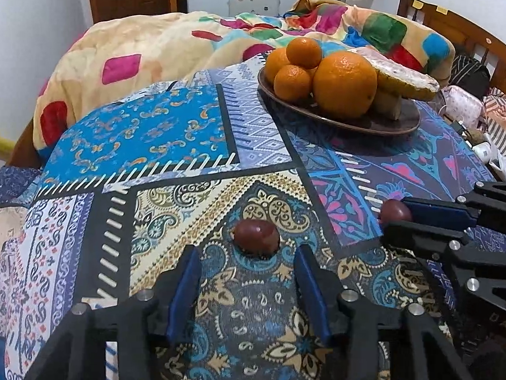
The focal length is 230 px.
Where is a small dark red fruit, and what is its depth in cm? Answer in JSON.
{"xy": [255, 237], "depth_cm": 12.2}
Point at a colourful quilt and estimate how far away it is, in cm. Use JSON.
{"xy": [119, 56], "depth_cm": 41.2}
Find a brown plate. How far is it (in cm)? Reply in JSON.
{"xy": [371, 123], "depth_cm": 20.6}
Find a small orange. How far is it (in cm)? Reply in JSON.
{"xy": [303, 53], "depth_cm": 17.5}
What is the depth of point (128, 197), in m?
0.153
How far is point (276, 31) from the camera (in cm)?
56.5
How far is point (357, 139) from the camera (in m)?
0.197
